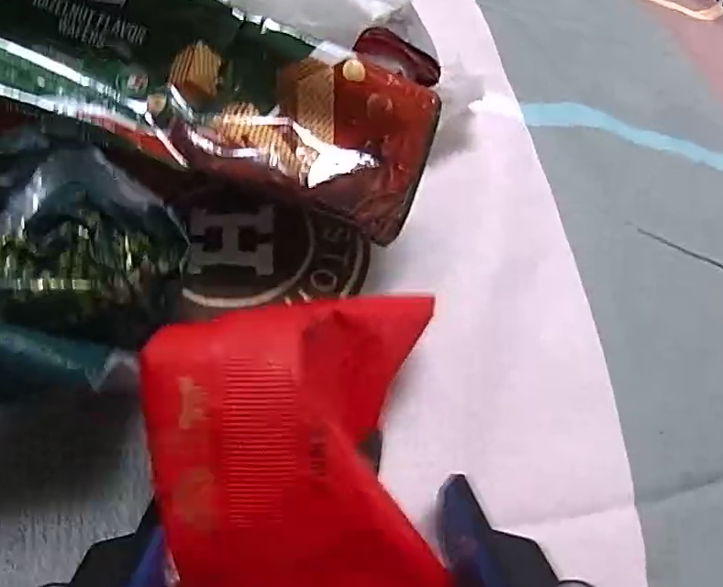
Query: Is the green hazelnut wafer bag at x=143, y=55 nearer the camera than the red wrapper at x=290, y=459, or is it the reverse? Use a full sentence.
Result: When the green hazelnut wafer bag at x=143, y=55 and the red wrapper at x=290, y=459 are compared by distance to the camera, the closer is the red wrapper.
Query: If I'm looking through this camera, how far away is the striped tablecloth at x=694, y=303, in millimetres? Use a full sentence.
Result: The estimated depth of the striped tablecloth at x=694, y=303 from the camera is 183mm.
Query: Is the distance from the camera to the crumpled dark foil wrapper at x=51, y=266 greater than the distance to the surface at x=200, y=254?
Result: No
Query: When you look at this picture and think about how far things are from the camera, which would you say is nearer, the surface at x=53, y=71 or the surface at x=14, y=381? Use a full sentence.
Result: Of the surface at x=14, y=381 and the surface at x=53, y=71, the one nearer the lens is the surface at x=14, y=381.
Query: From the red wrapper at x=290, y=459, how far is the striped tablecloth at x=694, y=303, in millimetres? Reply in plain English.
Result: Straight-line distance, the red wrapper at x=290, y=459 to the striped tablecloth at x=694, y=303: 164mm.
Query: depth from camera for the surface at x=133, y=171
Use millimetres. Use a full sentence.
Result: The photo places the surface at x=133, y=171 at a depth of 135mm.
